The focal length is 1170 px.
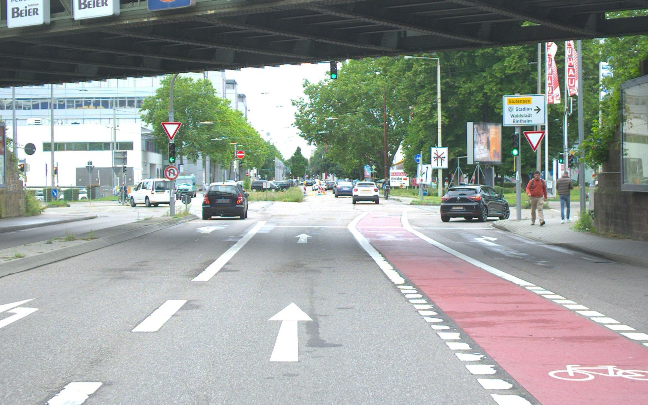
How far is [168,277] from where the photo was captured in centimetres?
1859

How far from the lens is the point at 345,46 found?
1327 inches

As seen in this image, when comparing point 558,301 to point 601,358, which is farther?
point 558,301

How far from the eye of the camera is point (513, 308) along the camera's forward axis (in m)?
14.6

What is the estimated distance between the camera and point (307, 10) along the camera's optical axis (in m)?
23.7

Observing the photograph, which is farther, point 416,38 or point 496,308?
point 416,38

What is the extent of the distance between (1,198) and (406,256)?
28025 mm

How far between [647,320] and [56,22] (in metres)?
17.6

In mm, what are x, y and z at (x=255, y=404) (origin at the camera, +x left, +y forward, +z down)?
(478, 8136, 1400)

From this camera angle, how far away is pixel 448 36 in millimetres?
28529

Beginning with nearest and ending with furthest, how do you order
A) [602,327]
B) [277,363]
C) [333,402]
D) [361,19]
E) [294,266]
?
[333,402]
[277,363]
[602,327]
[294,266]
[361,19]

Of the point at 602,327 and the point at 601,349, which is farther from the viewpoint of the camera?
the point at 602,327

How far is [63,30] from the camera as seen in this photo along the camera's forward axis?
27056 mm

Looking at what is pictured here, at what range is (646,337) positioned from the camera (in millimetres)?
11879

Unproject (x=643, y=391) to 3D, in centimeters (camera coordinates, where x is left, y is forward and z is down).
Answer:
(-239, 873, 141)

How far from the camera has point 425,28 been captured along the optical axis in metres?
27.2

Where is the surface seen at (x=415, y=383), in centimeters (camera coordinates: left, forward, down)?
(-72, 911, 140)

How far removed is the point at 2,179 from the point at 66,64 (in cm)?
1218

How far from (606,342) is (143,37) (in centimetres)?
1860

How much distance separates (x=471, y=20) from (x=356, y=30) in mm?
3181

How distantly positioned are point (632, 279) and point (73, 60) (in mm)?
19670

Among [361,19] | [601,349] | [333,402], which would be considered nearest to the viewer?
[333,402]

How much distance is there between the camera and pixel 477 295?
1621 centimetres
